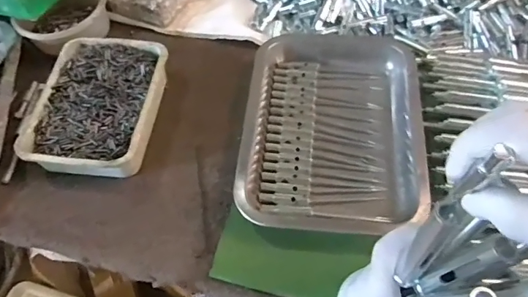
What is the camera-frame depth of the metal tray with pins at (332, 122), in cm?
49.0
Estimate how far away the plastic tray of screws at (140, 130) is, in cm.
49.6
